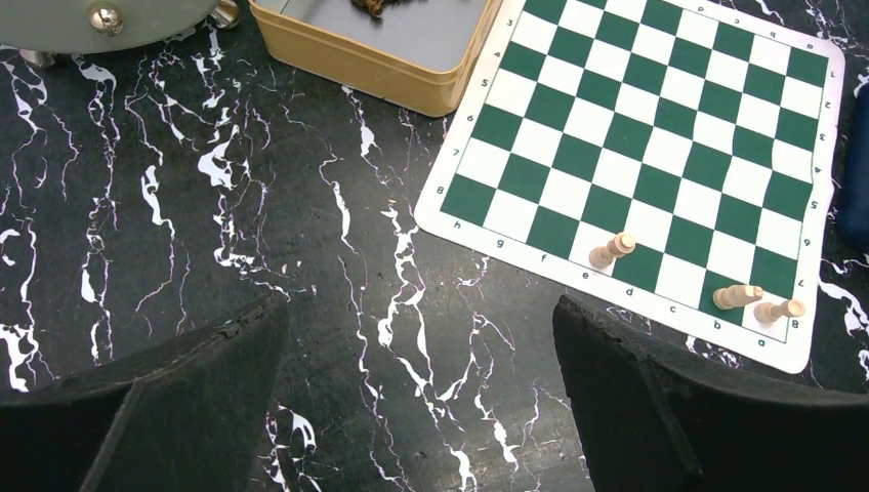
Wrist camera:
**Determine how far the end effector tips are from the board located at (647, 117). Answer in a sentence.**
Right now, the board located at (647, 117) is 34.8 centimetres from the gripper tips.

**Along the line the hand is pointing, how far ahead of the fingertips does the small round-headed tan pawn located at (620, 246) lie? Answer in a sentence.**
The forward offset of the small round-headed tan pawn located at (620, 246) from the gripper's fingertips along the approach axis is 12.3 centimetres.

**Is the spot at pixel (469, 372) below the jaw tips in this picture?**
Yes.

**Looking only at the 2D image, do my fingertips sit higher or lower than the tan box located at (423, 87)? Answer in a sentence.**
In the 2D image, the fingertips appear lower than the tan box located at (423, 87).

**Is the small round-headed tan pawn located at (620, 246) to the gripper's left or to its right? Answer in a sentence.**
The small round-headed tan pawn located at (620, 246) is positioned to the gripper's right.

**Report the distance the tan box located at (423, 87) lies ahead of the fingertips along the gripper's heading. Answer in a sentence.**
To be level with the tan box located at (423, 87), the gripper must still advance 24.1 centimetres.

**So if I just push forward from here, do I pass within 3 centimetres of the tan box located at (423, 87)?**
no

